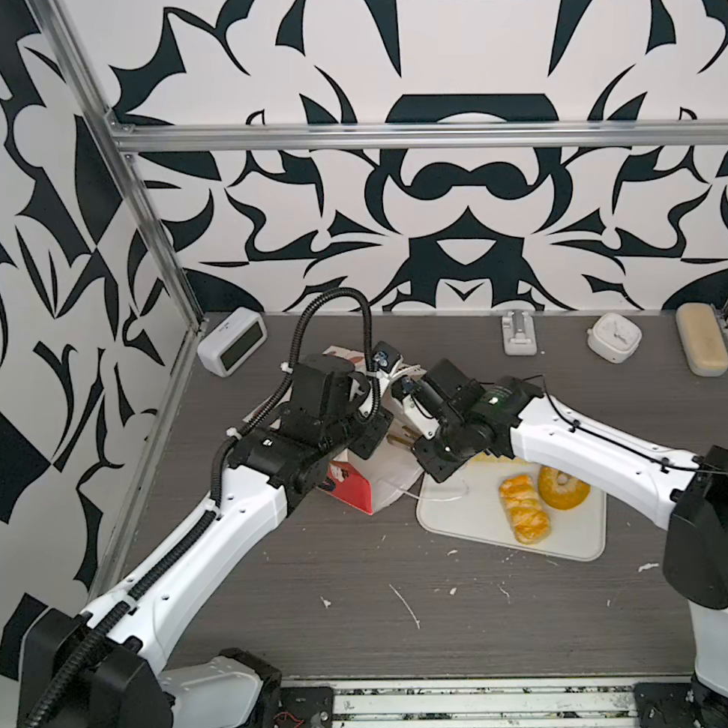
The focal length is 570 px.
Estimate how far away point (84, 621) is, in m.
0.41
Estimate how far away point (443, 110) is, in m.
0.94
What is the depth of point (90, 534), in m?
0.91
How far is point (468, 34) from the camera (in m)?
0.85
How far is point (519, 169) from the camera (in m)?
1.03
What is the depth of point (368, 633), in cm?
82.9
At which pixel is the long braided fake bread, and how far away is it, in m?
(525, 508), 0.896 m
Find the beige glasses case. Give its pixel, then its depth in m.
(705, 349), 1.125 m
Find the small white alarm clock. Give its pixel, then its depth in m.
(613, 337), 1.150 m
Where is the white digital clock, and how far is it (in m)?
(229, 347), 1.087 m
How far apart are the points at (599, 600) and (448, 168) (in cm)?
76.6
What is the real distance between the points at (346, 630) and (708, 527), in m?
0.56
